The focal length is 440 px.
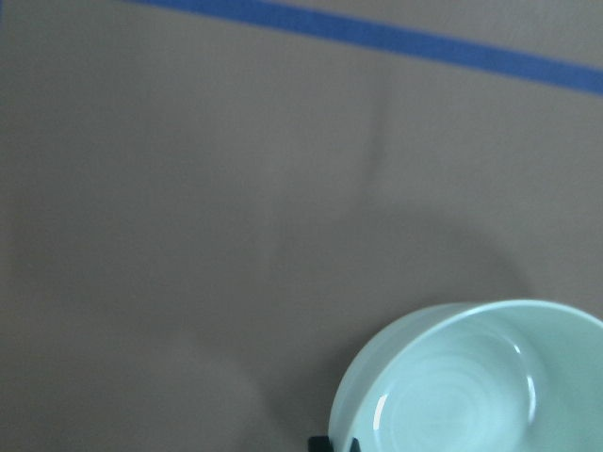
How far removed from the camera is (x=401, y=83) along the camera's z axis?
0.551ft

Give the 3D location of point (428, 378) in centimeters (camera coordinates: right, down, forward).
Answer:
(5.4, 6.4, 18.6)

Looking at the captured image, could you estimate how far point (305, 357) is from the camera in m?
0.17

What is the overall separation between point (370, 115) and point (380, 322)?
82 millimetres

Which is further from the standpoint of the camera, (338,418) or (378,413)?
(378,413)

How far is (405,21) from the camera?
170 millimetres

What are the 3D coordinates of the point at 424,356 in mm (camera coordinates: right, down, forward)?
(51, 54, 184)

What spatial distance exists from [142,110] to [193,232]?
0.05 m

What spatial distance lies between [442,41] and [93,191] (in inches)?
5.76

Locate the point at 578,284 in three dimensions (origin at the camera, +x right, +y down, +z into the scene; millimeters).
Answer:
(114, 23, 179)

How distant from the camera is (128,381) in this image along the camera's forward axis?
0.17 metres

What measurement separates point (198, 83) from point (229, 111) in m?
0.02

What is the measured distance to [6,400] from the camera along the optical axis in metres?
0.17

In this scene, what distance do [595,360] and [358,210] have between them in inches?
4.28

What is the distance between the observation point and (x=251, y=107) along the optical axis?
0.542ft

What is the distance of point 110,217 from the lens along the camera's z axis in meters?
0.17

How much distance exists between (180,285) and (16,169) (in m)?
0.07

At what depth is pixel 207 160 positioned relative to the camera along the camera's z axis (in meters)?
0.17

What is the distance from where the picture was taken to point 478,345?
18.6 centimetres
